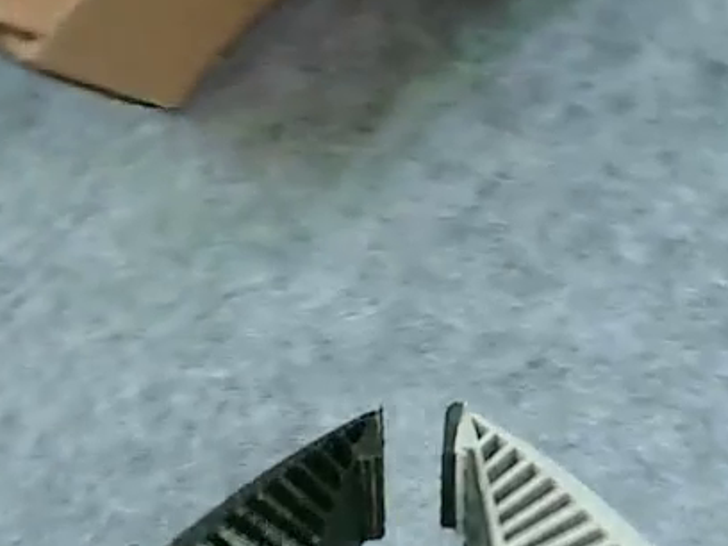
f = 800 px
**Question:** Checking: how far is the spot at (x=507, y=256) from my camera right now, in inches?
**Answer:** 7.2 in.

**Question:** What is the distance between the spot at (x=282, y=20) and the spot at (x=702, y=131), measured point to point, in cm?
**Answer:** 10.1 cm.

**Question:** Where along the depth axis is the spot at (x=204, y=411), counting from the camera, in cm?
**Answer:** 20.5 cm.

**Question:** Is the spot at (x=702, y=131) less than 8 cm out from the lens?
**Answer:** Nope.

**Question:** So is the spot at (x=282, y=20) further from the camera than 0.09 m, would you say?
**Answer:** Yep.

